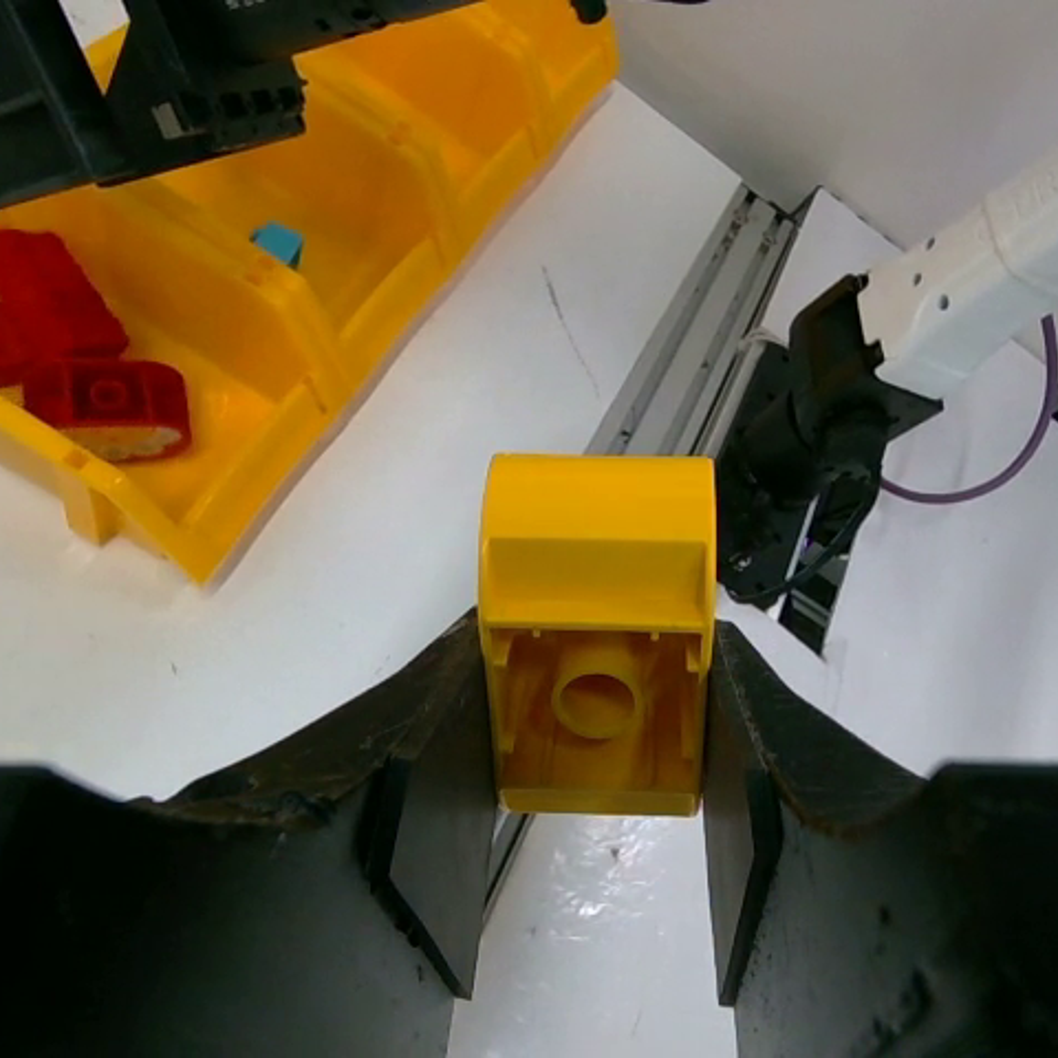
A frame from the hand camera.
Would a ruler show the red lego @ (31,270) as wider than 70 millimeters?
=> No
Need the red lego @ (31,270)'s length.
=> About 69 millimeters
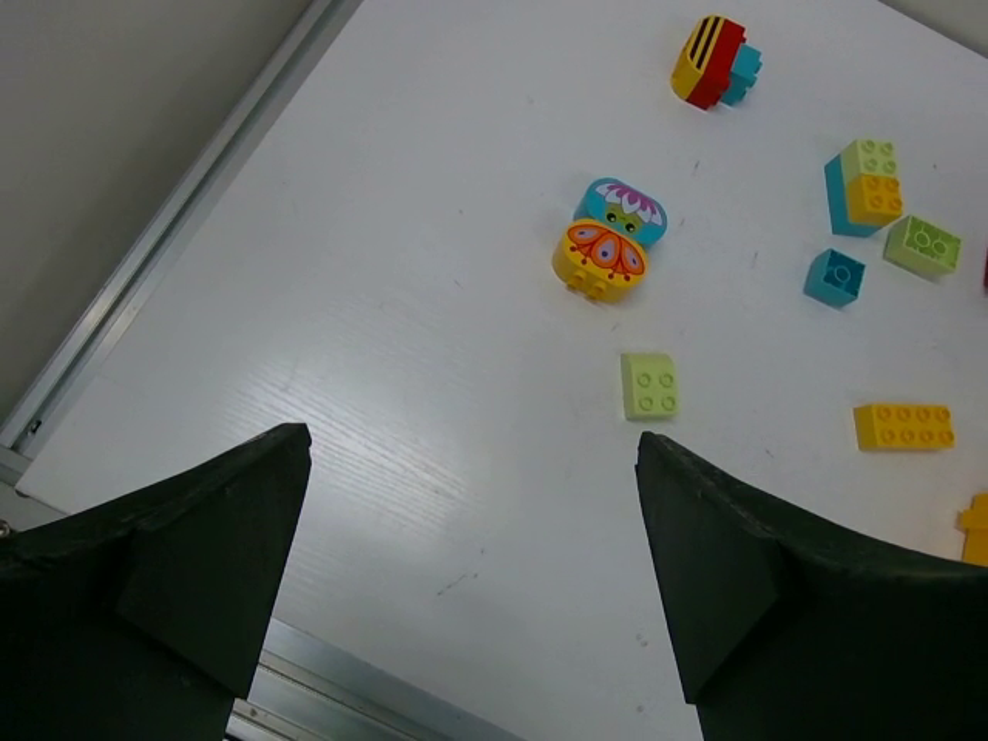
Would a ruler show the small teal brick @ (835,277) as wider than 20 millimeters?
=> Yes
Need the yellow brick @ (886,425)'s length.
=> About 68 millimeters
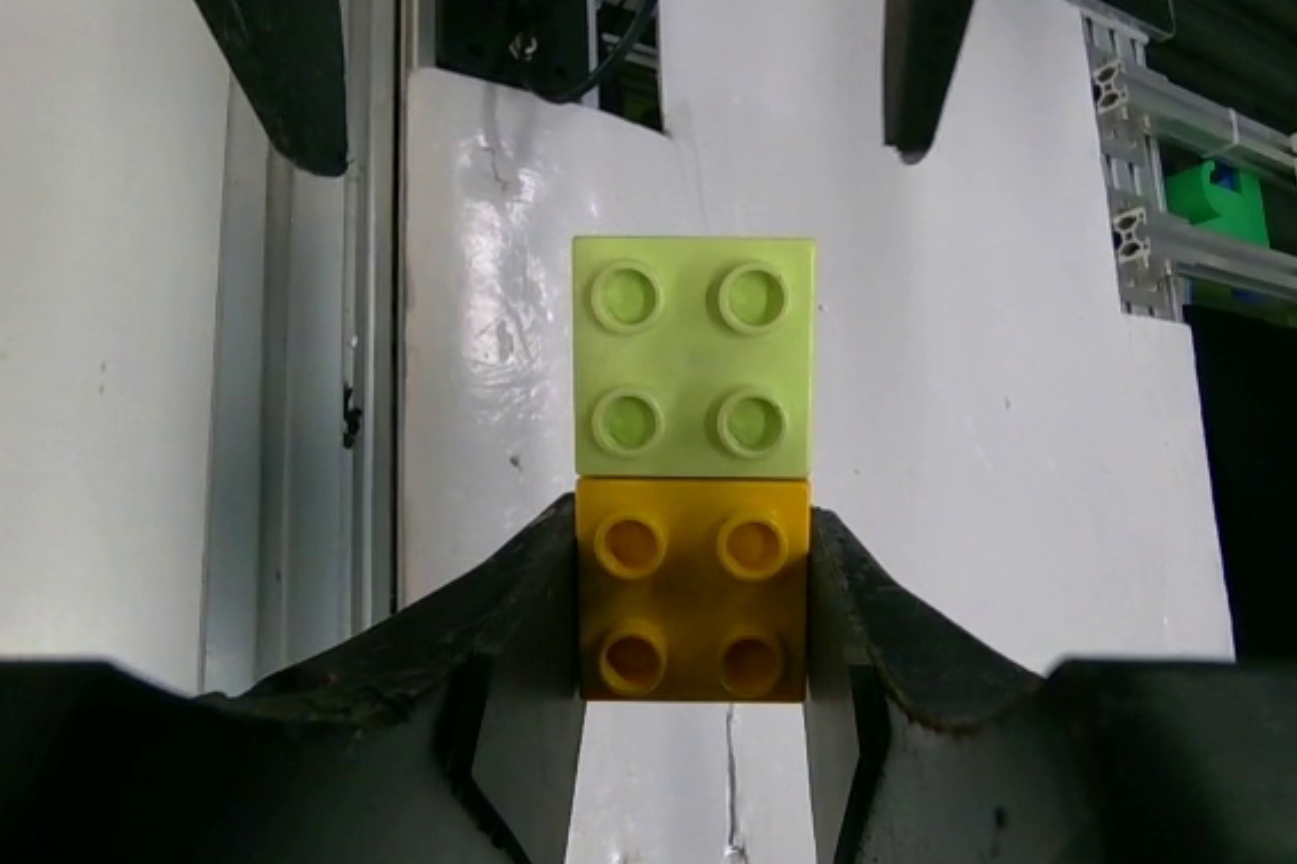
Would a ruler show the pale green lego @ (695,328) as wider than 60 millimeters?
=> No
